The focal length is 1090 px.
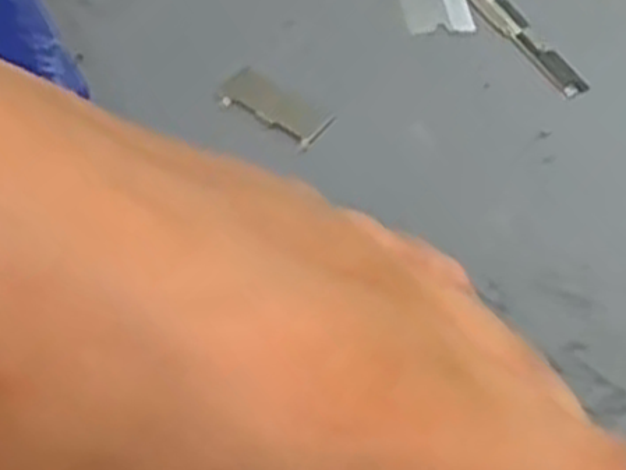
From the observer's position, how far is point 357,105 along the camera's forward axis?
0.283 metres

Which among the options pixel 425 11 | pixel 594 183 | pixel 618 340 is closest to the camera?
pixel 618 340

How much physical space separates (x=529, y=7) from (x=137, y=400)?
22.0 centimetres

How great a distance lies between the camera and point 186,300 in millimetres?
137

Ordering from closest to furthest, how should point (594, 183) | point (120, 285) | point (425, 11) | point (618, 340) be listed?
point (120, 285) < point (618, 340) < point (594, 183) < point (425, 11)

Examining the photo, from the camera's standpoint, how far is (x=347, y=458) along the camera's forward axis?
0.449ft

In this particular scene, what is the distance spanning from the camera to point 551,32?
311mm

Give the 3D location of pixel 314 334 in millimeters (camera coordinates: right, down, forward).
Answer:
(0, 13, 141)

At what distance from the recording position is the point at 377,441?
138 mm

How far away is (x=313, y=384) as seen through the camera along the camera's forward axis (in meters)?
0.138

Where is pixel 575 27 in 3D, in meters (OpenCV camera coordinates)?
(0.075, -0.060, 0.315)

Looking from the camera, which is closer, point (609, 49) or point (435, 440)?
point (435, 440)

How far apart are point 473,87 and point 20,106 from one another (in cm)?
17.3

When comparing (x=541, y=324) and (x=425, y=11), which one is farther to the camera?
(x=425, y=11)

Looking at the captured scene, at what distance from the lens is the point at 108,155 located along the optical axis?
5.68 inches

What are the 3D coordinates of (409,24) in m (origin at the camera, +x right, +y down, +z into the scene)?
(0.027, -0.059, 0.304)

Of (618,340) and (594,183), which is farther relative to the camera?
(594,183)

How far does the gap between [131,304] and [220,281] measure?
13mm

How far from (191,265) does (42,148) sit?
0.024 meters

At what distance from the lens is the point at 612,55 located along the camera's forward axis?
30.9cm

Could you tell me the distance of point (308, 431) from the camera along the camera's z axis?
13.6 centimetres

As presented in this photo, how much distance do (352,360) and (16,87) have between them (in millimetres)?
58

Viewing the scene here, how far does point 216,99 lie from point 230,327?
15.0 cm
